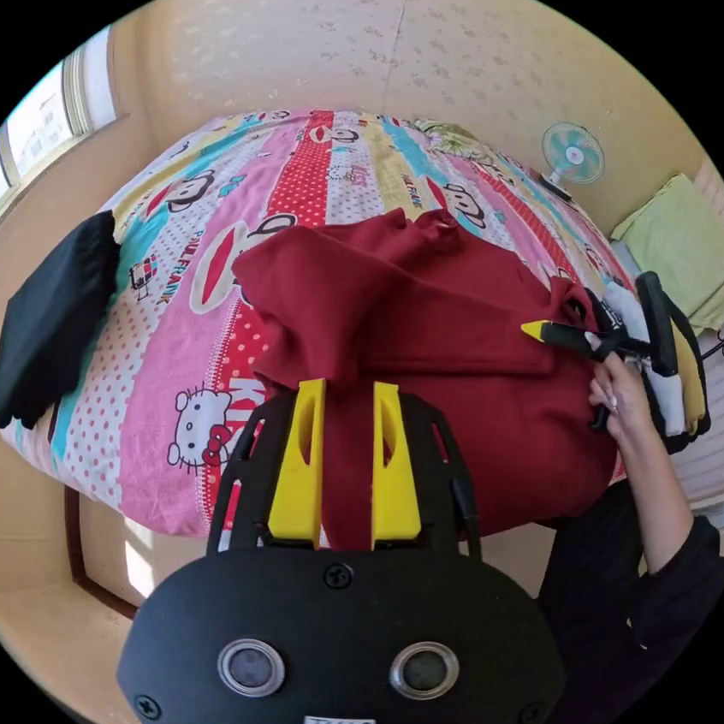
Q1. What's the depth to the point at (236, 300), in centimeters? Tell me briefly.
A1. In camera coordinates, the point at (236, 300) has a depth of 27.8 centimeters.

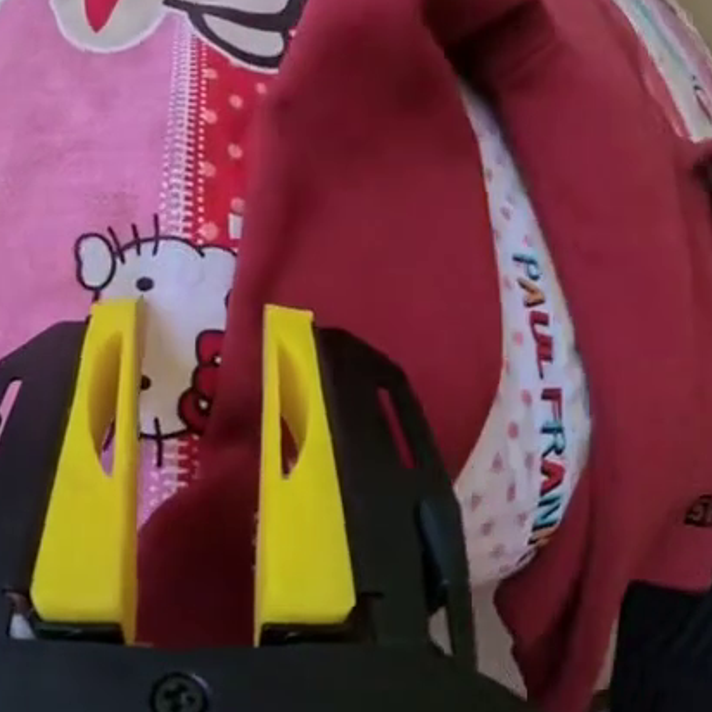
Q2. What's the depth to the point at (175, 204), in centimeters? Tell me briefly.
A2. In camera coordinates, the point at (175, 204) has a depth of 18.0 centimeters.

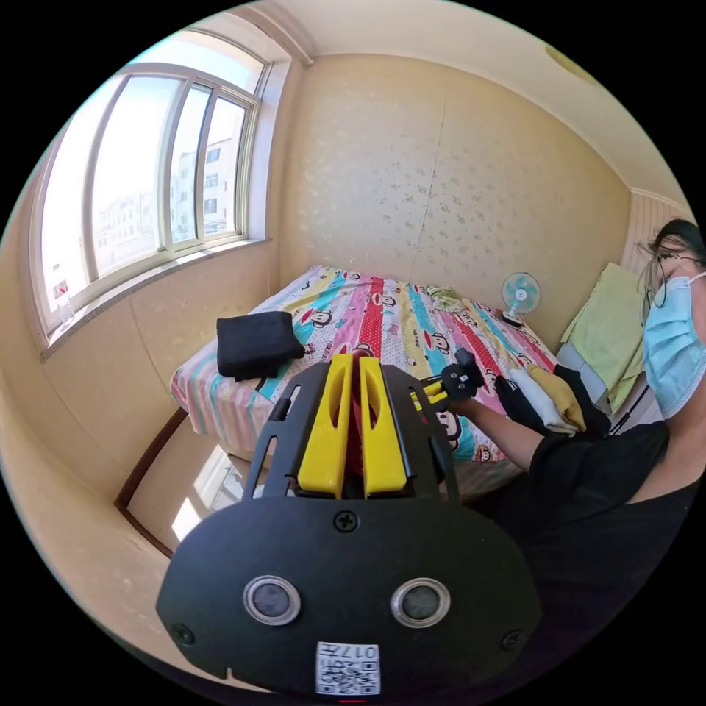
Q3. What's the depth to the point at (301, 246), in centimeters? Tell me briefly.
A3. In camera coordinates, the point at (301, 246) has a depth of 180.5 centimeters.

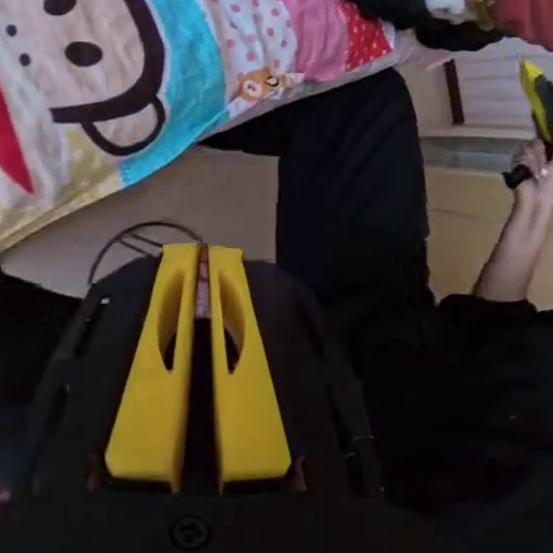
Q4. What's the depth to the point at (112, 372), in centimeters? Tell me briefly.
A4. In camera coordinates, the point at (112, 372) has a depth of 7.4 centimeters.

